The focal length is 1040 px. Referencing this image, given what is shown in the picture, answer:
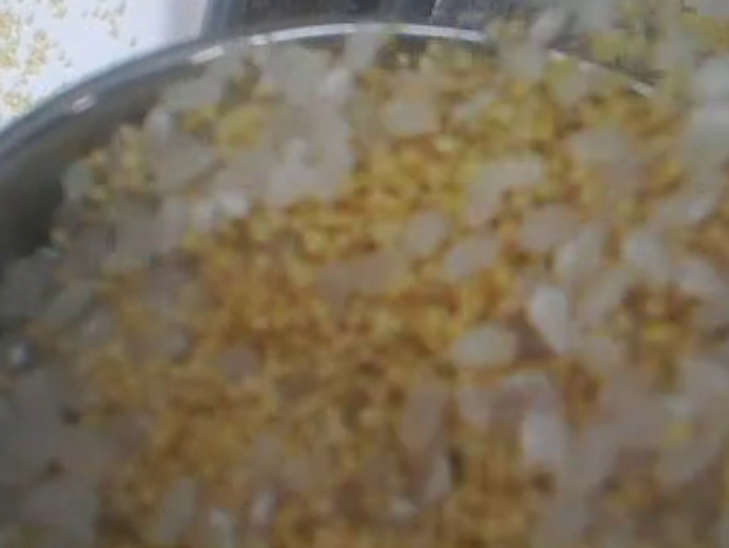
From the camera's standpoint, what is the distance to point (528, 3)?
18.0 centimetres

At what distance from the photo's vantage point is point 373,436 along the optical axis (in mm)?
72

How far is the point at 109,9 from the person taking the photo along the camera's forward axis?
249 millimetres

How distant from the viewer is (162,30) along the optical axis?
0.787 ft

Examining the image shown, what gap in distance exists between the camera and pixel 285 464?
0.07 metres
